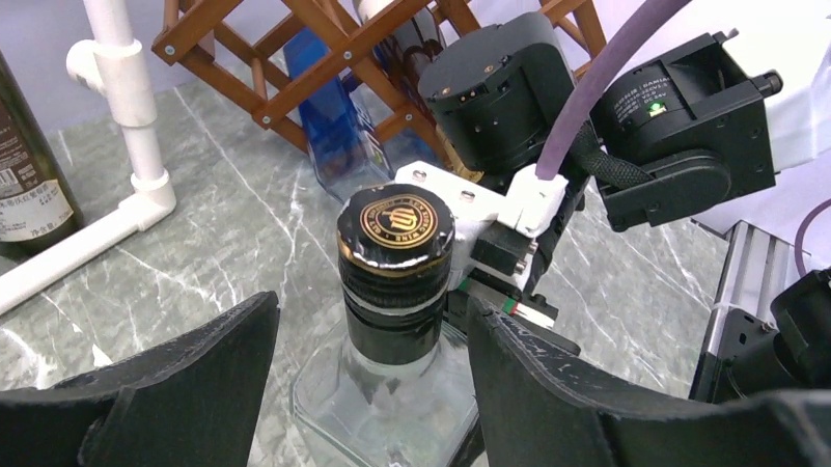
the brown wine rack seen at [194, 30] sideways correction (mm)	left: 159
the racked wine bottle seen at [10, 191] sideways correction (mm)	left: 283
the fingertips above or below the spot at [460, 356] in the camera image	above
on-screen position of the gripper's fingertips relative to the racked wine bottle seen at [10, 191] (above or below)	below
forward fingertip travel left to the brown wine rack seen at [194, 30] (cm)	29.3
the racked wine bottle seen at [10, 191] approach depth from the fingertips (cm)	16.4
